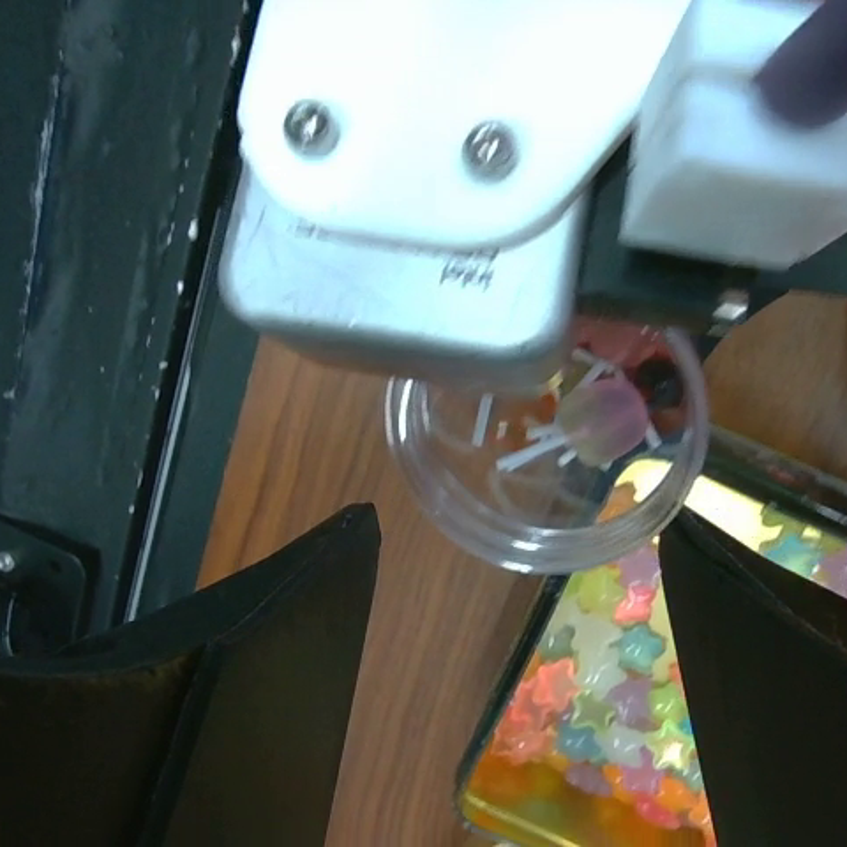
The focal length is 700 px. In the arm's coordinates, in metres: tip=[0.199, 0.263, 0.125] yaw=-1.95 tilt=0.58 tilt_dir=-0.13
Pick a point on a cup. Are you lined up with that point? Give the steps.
Cup: pixel (542, 463)
Going straight down, the gripper lands at: (514, 518)
Error right in the image ≈ 0.002 m
Error up in the image ≈ -0.001 m
Image right, in the arm's axes = (cos(yaw), sin(yaw)) = (cos(-1.95), sin(-1.95)) = (-0.370, -0.929)
Image up, in the arm's axes = (-sin(yaw), cos(yaw)) = (0.929, -0.370)
Move = error right * image right + error up * image up = 0.002 * (-0.370, -0.929) + (-0.001) * (0.929, -0.370) = (-0.002, -0.001) m
Goal = tip + move = (0.199, 0.263) + (-0.002, -0.001) = (0.197, 0.262) m
Distance to move = sqrt((-0.002)^2 + (-0.001)^2) = 0.002 m
Lined up (within 0.02 m)? 0.002 < 0.02, so yes
